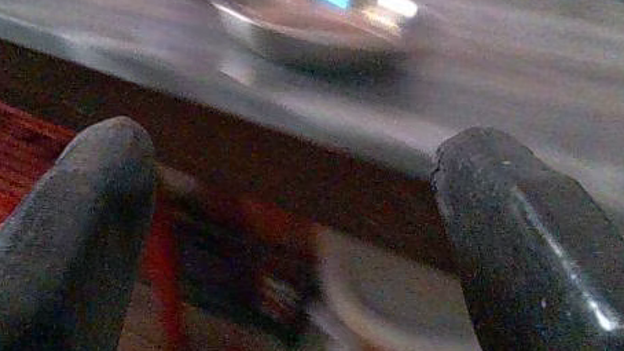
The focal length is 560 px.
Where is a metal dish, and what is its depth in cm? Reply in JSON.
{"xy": [286, 29], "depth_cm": 29.7}
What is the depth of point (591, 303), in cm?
5.9
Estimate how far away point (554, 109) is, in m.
0.316
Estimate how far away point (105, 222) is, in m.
0.071
